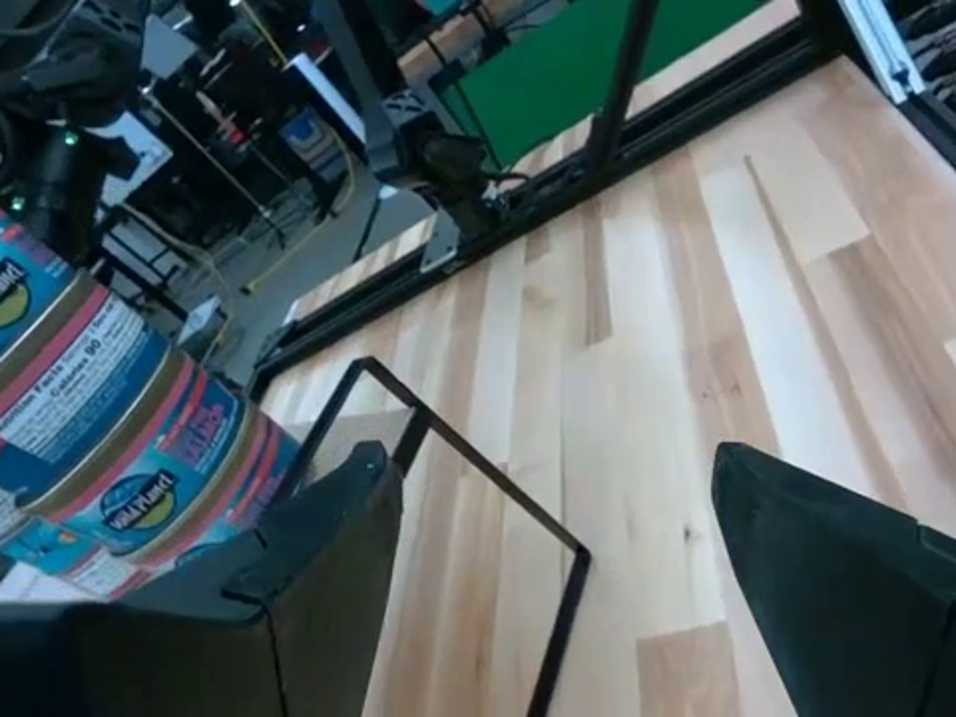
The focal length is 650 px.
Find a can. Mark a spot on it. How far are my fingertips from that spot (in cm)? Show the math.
Where the fingertips would meet: pixel (558, 477), depth ≈ 11.0 cm
Can: pixel (46, 401), depth ≈ 21.7 cm
Forward = object depth - fingertip depth = 21.7 - 11.0 = 10.7 cm
Right of the fingertips ≈ -16.3 cm
Down from the fingertips ≈ -0.6 cm
Distance = √(forward² + right² + down²) = √(10.7² + (-16.3)² + (-0.6)²) = 19.5 cm
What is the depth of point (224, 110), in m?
4.468
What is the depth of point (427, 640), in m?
0.394
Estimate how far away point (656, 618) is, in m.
0.314
